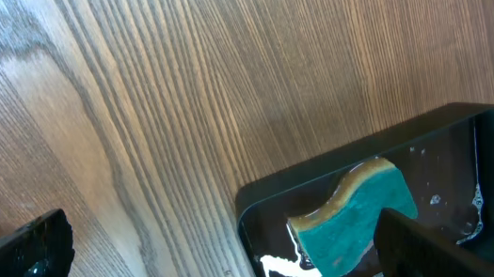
- estimated depth of the small glossy black rectangular tray at pixel 449,160: 0.314 m
- the small glossy black rectangular tray at pixel 449,160 lateral side: Right
